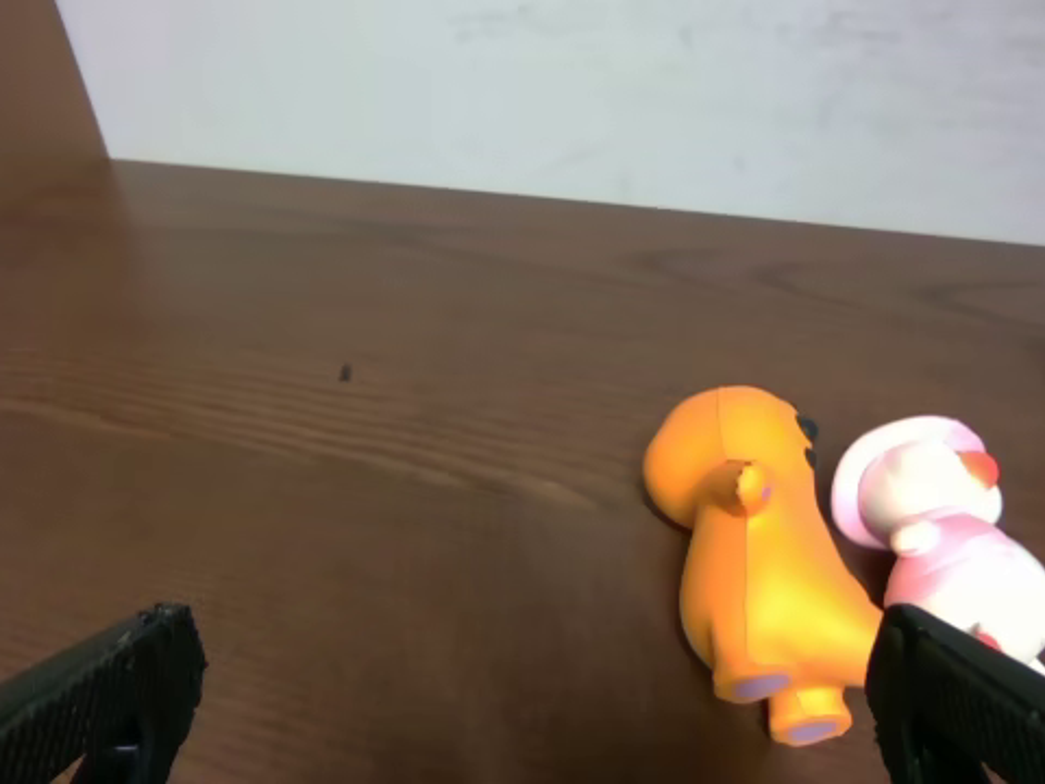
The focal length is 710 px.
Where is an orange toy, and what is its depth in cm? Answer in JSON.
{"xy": [782, 617], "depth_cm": 22.3}
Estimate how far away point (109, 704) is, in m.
0.079
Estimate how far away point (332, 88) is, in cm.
59.6
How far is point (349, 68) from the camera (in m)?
0.583
